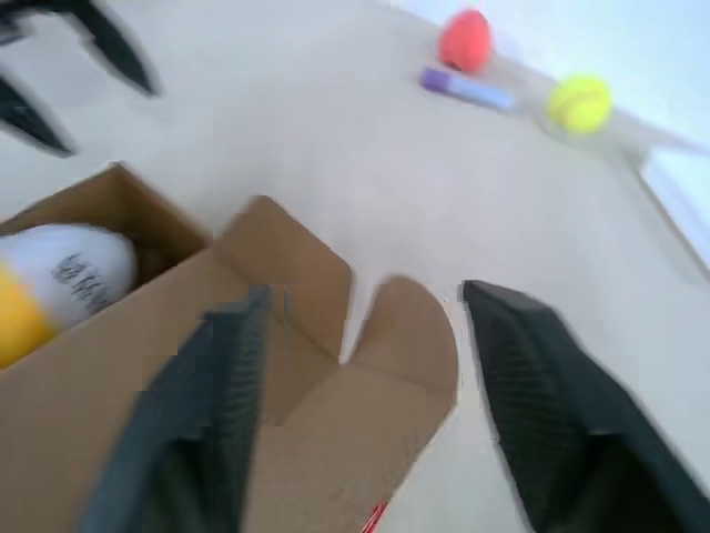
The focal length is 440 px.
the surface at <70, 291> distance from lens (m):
0.19
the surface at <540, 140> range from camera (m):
0.49
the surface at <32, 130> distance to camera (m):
0.21
